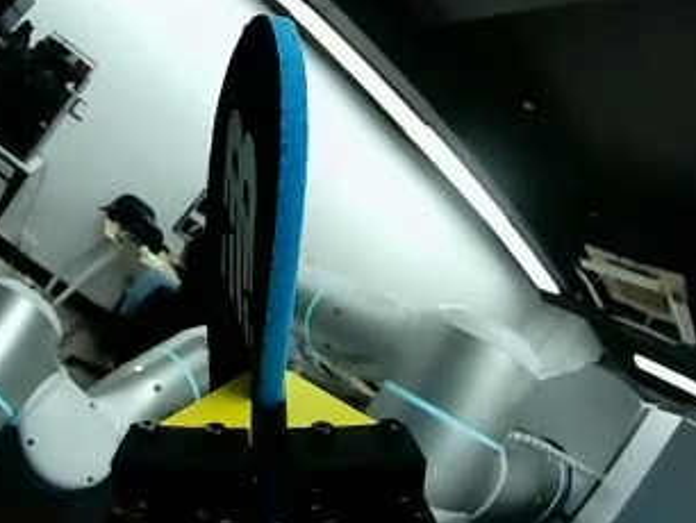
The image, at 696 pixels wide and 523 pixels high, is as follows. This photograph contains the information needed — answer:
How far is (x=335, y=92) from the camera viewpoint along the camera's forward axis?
3.314 meters

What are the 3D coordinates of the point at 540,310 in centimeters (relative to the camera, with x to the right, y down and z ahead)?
(200.3, 55.0, 472.3)

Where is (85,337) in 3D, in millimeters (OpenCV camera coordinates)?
(-1735, 567, 2875)

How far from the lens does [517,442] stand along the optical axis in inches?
17.59

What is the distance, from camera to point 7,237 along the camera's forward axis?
251.4cm

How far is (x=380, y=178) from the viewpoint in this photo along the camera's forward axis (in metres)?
3.680

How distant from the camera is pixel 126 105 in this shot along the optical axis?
2.624 m

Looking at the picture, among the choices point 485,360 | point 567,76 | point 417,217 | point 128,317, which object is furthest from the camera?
point 417,217

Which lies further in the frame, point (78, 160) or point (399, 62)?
point (399, 62)

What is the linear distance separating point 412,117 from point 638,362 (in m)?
3.503

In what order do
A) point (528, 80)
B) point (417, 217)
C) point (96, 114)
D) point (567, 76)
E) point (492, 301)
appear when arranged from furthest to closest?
1. point (492, 301)
2. point (417, 217)
3. point (528, 80)
4. point (567, 76)
5. point (96, 114)

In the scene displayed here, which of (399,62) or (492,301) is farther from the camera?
(492,301)

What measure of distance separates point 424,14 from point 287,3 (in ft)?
3.027

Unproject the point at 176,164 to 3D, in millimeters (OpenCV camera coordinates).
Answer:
(-1094, -609, 2891)

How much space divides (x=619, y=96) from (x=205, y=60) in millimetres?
2712

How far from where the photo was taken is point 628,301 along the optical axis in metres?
3.551

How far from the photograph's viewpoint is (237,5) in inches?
110.86

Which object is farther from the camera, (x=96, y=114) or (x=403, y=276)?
(x=403, y=276)

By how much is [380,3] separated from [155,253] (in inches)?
86.48

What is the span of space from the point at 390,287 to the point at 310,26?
214.7cm

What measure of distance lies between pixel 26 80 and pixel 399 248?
298.0 cm

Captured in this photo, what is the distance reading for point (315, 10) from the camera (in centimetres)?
269.3

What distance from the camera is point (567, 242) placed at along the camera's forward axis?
4378 millimetres
